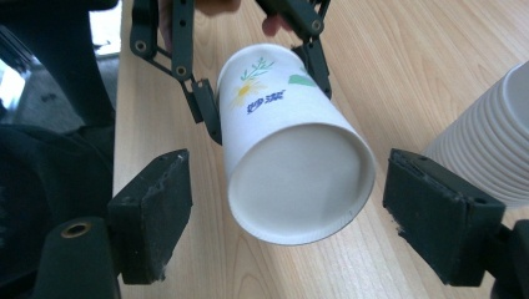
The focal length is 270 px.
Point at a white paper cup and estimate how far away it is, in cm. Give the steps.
Pixel: (300, 161)
Opposite edges: (225, 150), (358, 135)
Size in the image = √((358 − 225)² + (150 − 135)²) = 134 px
Actual size ≈ 4.8 cm
Distance = focal length × actual size / size in the image = 270 × 4.8 / 134 = 9.7 cm
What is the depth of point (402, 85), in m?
0.281
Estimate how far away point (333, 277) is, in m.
0.196
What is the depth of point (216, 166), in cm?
24.0
